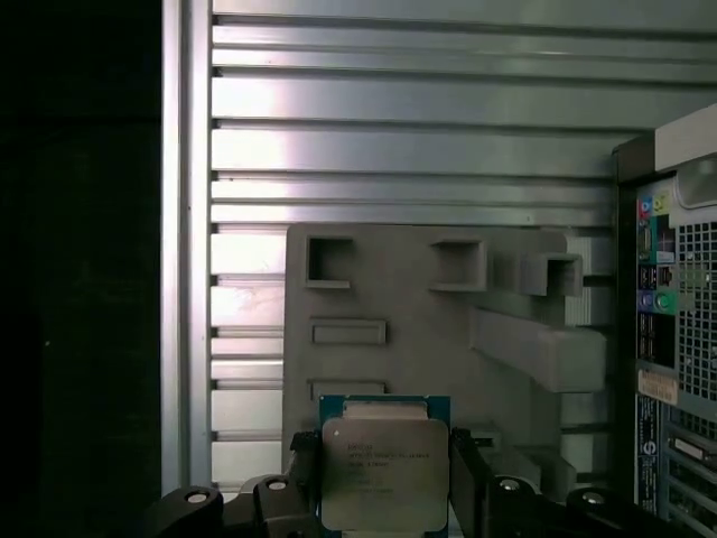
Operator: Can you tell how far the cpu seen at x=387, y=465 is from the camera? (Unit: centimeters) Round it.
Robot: around 15 cm
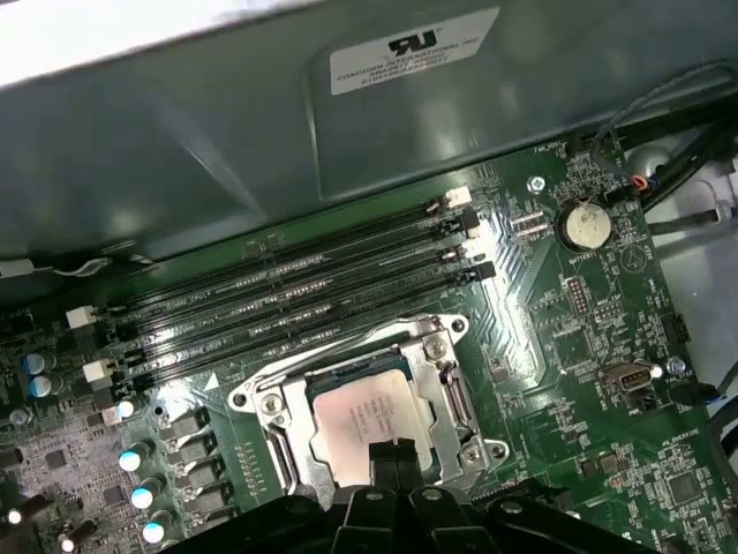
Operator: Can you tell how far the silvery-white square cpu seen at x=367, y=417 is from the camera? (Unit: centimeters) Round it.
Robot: around 18 cm
